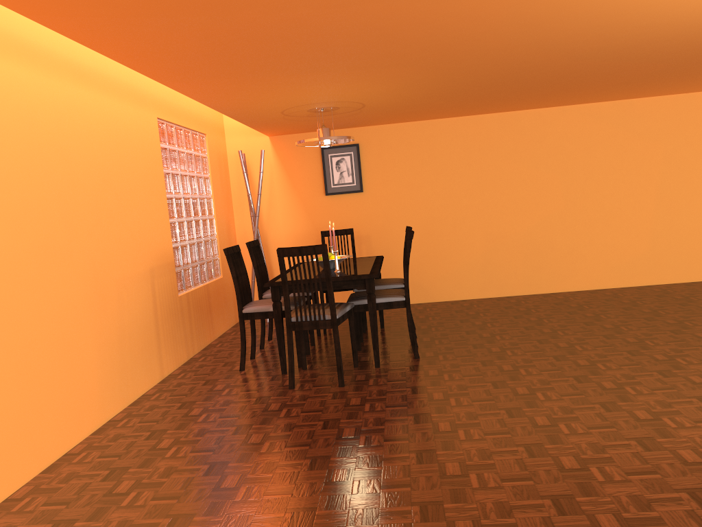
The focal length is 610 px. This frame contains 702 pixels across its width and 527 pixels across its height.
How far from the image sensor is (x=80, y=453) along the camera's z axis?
2.75 m

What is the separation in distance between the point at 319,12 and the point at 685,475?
2.06 metres

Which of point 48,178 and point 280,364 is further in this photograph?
point 280,364

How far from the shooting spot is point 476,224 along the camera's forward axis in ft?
18.8

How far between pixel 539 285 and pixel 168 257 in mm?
3424

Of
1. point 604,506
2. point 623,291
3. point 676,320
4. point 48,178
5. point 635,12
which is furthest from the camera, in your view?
point 623,291

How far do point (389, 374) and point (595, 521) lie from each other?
1813 millimetres

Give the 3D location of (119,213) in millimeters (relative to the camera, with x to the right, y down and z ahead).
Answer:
(-1329, -286, 3493)

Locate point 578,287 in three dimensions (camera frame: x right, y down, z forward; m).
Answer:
(2.14, 0.23, 5.71)

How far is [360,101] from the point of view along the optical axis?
428cm

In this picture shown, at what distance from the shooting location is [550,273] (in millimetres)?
5720

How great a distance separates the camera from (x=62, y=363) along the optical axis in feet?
9.18

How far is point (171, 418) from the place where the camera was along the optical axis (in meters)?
3.12

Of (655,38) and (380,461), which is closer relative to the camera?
(380,461)

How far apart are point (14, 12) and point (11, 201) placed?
0.85 m

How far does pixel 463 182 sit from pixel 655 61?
213cm

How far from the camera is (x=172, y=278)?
420 cm

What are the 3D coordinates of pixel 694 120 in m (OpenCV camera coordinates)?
(3.10, -1.29, 5.48)

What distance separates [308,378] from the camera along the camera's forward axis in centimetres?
361

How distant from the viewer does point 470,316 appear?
498 centimetres

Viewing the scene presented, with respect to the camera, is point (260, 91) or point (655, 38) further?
point (260, 91)

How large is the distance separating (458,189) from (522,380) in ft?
9.29

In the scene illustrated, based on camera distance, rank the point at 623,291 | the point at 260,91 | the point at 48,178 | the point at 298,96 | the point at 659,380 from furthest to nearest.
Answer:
the point at 623,291, the point at 298,96, the point at 260,91, the point at 659,380, the point at 48,178
